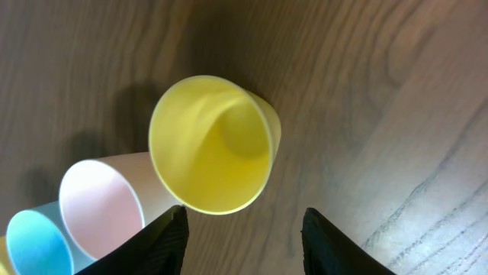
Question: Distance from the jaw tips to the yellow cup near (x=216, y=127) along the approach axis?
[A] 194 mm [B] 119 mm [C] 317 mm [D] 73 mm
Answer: [B]

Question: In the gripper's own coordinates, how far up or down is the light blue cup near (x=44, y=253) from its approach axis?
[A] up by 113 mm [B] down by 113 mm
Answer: [B]

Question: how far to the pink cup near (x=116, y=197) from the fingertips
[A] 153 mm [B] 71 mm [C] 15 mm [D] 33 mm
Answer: [A]

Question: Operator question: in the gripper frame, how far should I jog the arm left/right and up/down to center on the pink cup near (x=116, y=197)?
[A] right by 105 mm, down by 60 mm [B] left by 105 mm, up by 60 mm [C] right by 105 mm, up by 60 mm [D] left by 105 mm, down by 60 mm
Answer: [D]

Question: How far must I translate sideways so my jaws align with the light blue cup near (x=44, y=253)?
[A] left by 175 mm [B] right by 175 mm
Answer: [A]

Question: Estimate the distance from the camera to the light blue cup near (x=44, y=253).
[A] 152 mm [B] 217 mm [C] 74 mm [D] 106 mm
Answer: [B]

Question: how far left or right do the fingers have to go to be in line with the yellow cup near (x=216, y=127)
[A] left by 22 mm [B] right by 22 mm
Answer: [A]

